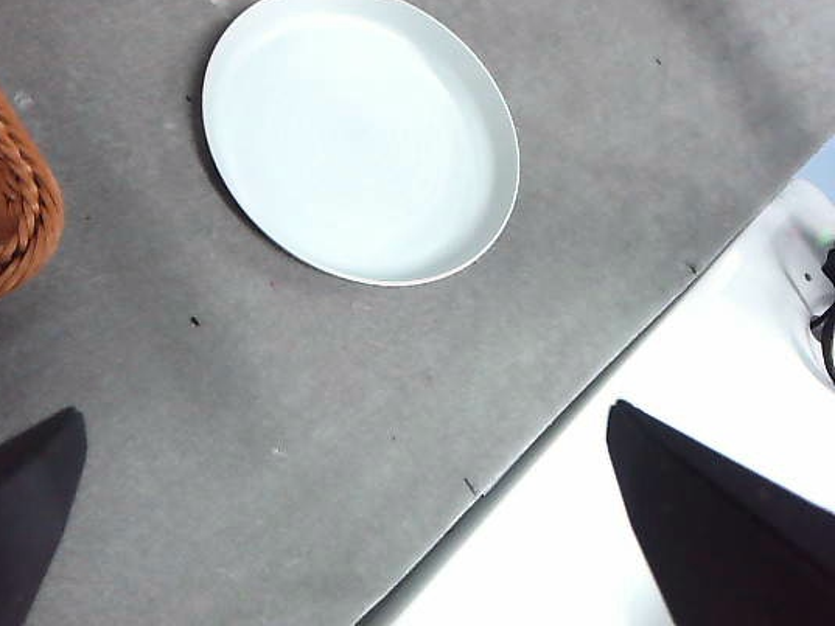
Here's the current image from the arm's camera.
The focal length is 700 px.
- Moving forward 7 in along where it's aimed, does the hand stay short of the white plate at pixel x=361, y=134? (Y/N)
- Y
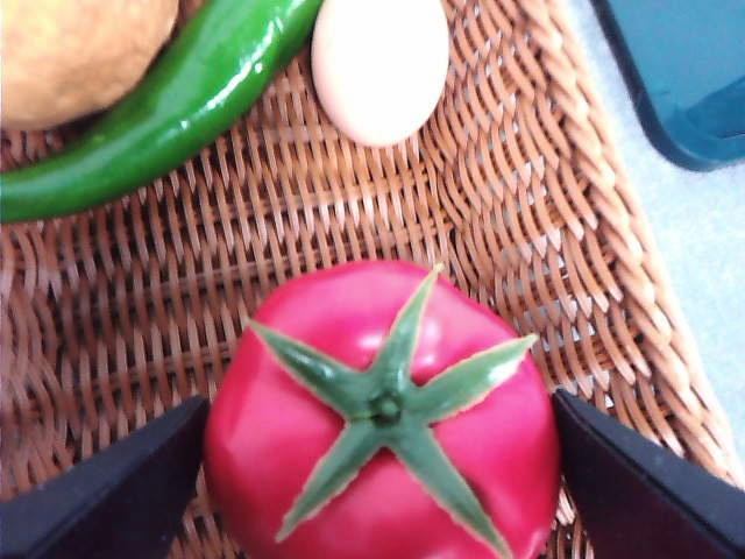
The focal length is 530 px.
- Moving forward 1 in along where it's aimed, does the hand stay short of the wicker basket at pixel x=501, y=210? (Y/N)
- Y
